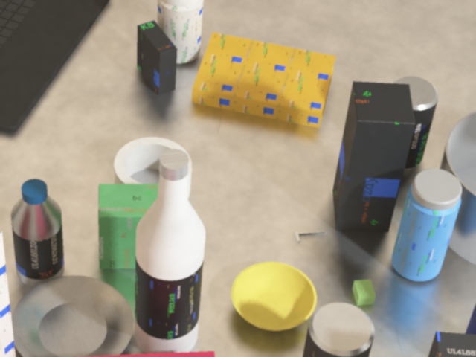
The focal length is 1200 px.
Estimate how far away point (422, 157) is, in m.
1.67
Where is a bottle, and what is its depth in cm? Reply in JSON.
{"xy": [37, 234], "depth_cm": 140.9}
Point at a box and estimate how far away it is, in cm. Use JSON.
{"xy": [156, 57], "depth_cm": 169.4}
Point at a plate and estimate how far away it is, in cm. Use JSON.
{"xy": [72, 319], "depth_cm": 144.5}
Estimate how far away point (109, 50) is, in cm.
179.6
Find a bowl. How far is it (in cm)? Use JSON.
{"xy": [274, 296], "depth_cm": 149.2}
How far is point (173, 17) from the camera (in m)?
1.72
